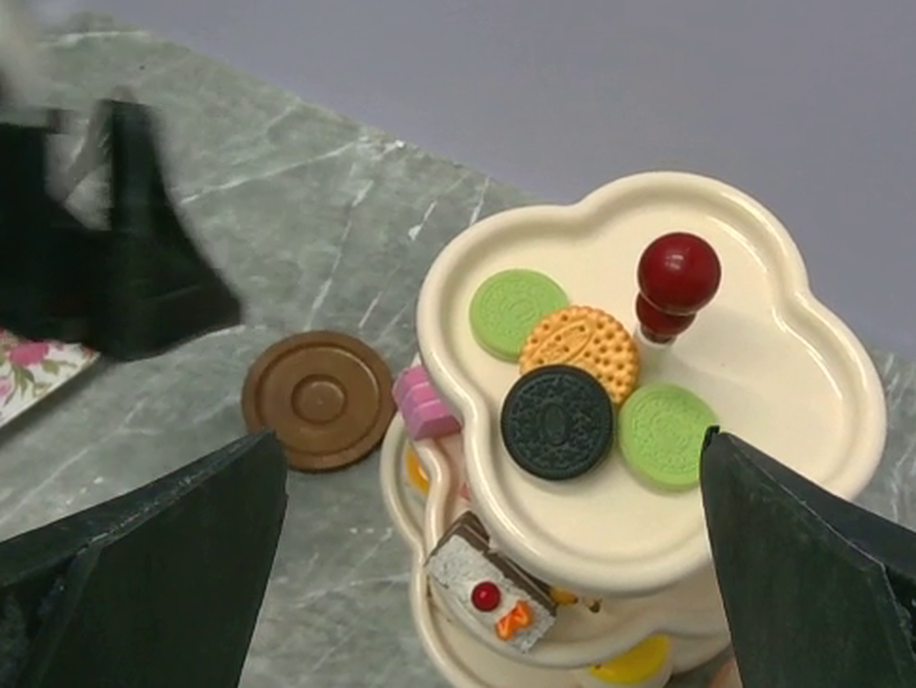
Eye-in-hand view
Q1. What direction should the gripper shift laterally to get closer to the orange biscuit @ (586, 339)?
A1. Right.

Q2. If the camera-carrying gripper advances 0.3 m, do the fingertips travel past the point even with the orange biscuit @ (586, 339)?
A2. Yes.

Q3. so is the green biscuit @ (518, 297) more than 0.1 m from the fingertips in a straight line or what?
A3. Yes.

